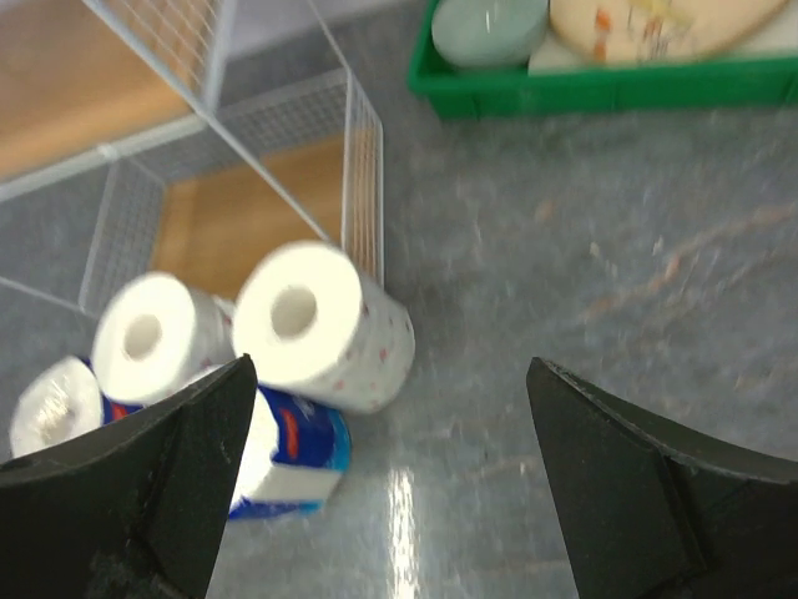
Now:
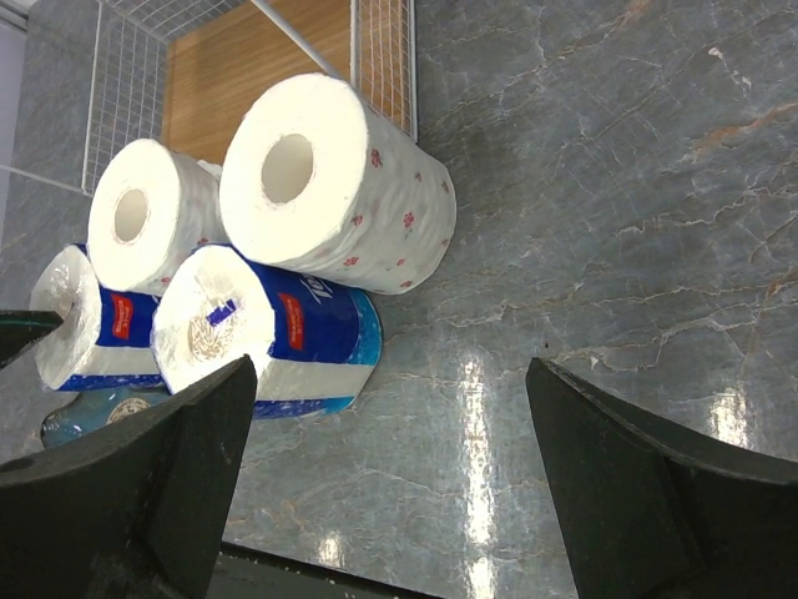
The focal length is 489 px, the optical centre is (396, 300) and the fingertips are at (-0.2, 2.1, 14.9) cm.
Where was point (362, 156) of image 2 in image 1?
[357, 309]
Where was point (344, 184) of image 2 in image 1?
[342, 328]
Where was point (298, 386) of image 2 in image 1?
[286, 489]
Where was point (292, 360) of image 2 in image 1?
[286, 464]
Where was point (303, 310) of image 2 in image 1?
[297, 424]
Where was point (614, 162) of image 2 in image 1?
[531, 317]
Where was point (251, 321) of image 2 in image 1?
[257, 432]
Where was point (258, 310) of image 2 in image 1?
[263, 423]
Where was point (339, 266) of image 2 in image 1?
[330, 390]
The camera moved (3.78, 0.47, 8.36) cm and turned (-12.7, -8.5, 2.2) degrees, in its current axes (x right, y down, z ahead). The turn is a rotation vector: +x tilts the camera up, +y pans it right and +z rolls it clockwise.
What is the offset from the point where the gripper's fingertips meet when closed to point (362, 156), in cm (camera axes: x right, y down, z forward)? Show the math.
In image 1: (357, 309)
Lens distortion: small
Corrected for the turn = (357, 309) rotated by (12.7, 8.5, -2.2) degrees = (428, 199)
Parallax in x = 428 - 362 = 66 px
Pixels from centre = 428 - 396 = 32 px
Depth = (focal length · move right - pixels from centre · move ahead) / parallax = (489 · 3.78 - 32 · 8.36) / 66 = (1848.42 - 267.52) / 66 = 1580.9 / 66 = 24.0 cm
Right of the camera = (x - centre x) · depth / focal length = (362 - 396) · 24.0 / 489 = -1.7 cm
Down from the camera = (y - centre y) · depth / focal length = (156 - 300) · 24.0 / 489 = -7.1 cm
Offset = (right, down, depth) - fingertips = (-1.7, -7.1, 24.0) - (-0.2, 2.1, 14.9) = (-1.5, -9.2, 9.1) cm
Is that point where the fingertips would close? no
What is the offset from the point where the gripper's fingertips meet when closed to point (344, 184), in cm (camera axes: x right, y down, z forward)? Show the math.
In image 1: (342, 328)
Lens distortion: small
Corrected for the turn = (342, 328) rotated by (12.7, 8.5, -2.2) degrees = (414, 219)
Parallax in x = 414 - 344 = 70 px
Pixels from centre = 414 - 396 = 18 px
Depth = (focal length · move right - pixels from centre · move ahead) / parallax = (489 · 3.78 - 18 · 8.36) / 70 = (1848.42 - 150.48) / 70 = 1697.94 / 70 = 24.3 cm
Right of the camera = (x - centre x) · depth / focal length = (344 - 396) · 24.3 / 489 = -2.6 cm
Down from the camera = (y - centre y) · depth / focal length = (184 - 300) · 24.3 / 489 = -5.8 cm
Offset = (right, down, depth) - fingertips = (-2.6, -5.8, 24.3) - (-0.2, 2.1, 14.9) = (-2.4, -7.9, 9.4) cm
Is that point where the fingertips would close? no
